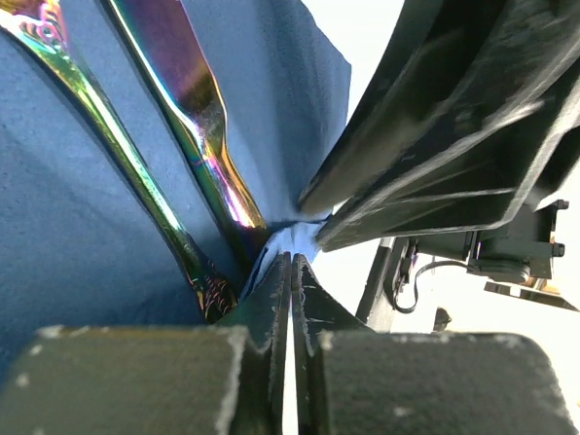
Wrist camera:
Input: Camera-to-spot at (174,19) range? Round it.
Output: 10 cm
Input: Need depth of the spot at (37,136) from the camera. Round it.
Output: 7 cm
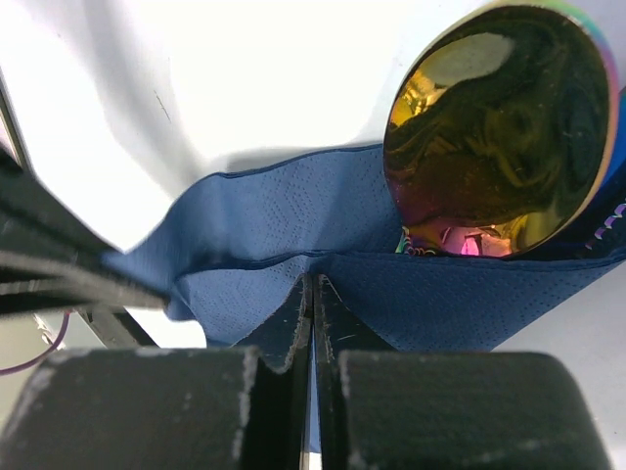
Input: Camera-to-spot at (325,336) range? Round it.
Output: 9 cm
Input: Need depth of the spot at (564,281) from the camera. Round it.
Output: 8 cm
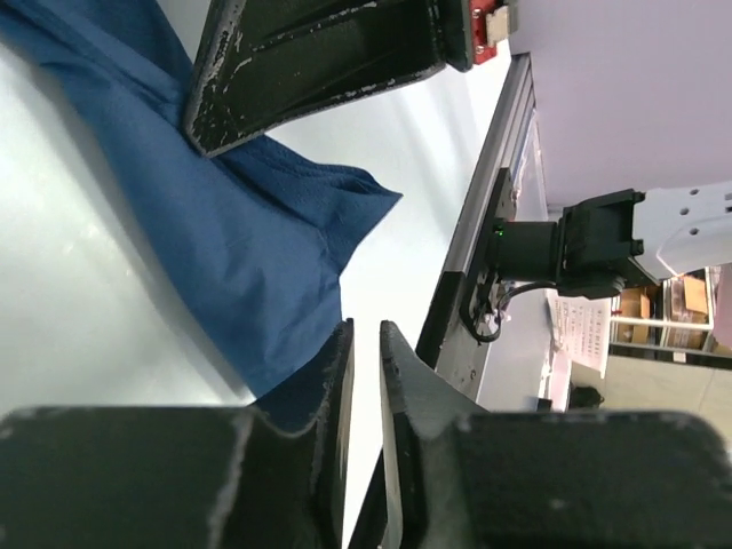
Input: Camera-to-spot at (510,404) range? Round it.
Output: 61 cm
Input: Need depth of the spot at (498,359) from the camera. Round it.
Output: 54 cm
